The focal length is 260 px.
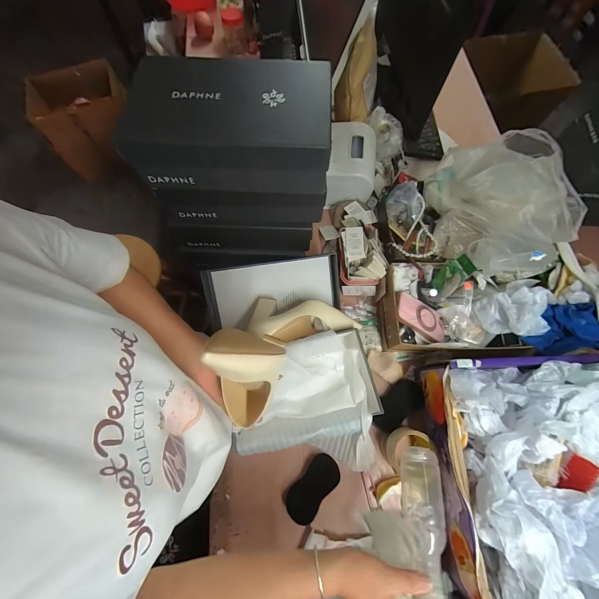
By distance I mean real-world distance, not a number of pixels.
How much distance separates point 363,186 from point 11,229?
2.167 ft

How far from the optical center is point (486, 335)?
0.59 meters

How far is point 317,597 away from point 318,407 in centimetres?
26.3

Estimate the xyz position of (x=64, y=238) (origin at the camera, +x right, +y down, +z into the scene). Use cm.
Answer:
(-22.7, -5.8, 25.4)

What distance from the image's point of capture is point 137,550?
213 millimetres

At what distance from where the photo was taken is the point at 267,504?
539 millimetres

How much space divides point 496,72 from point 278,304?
161.2cm

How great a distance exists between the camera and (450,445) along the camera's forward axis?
17.92 inches

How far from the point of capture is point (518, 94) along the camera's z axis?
1.26 m

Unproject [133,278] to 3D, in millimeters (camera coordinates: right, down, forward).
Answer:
(-237, -30, 378)

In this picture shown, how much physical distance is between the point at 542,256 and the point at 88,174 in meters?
1.98

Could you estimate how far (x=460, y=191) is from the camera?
0.62 m

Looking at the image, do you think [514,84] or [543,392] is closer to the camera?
[543,392]

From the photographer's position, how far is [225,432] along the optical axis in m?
0.39

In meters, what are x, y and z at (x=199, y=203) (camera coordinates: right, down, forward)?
(-0.181, -0.173, 0.478)

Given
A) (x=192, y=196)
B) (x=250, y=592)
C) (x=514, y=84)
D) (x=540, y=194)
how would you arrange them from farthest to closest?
(x=514, y=84)
(x=540, y=194)
(x=192, y=196)
(x=250, y=592)

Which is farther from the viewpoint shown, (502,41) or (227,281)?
(502,41)

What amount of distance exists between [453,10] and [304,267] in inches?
25.32

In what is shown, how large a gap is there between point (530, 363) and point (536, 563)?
290 mm

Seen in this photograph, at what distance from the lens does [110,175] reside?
1.45 meters

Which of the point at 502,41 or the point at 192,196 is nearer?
the point at 192,196

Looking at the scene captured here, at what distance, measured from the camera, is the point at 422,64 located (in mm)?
704

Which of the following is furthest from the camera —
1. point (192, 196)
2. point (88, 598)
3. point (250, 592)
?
point (192, 196)
